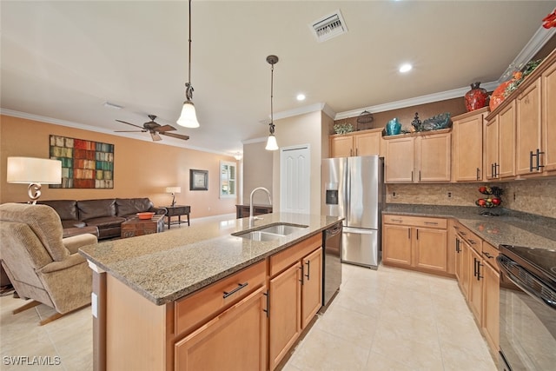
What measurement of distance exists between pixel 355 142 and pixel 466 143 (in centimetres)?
149

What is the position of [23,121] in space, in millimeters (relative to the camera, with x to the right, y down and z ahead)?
(-5292, -1334, 4199)

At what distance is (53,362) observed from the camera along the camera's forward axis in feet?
4.81

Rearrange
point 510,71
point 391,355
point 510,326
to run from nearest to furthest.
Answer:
point 510,326
point 391,355
point 510,71

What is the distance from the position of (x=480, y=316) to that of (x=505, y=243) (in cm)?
81

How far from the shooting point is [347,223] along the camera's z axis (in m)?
3.31

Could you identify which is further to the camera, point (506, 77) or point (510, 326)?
point (506, 77)

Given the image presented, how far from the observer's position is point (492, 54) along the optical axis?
2.29 m

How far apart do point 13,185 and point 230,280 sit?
605 cm

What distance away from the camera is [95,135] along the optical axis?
5.18 meters

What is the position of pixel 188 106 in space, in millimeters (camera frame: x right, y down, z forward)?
(-697, -613, 1568)

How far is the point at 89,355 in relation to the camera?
60.1 inches

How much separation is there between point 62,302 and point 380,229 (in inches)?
154

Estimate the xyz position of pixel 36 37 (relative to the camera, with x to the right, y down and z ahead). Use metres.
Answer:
(-2.47, -1.51, 2.07)

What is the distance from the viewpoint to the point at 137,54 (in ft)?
7.64

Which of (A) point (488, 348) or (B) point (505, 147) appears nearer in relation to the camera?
(A) point (488, 348)

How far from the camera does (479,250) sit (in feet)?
5.67

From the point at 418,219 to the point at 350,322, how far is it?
6.30 feet

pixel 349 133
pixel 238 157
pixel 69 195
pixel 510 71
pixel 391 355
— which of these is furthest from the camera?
pixel 238 157

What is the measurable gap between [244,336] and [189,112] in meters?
1.55

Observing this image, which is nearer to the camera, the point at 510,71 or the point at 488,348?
the point at 488,348

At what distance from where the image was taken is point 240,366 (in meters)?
1.06

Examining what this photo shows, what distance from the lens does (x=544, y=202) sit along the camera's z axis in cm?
201
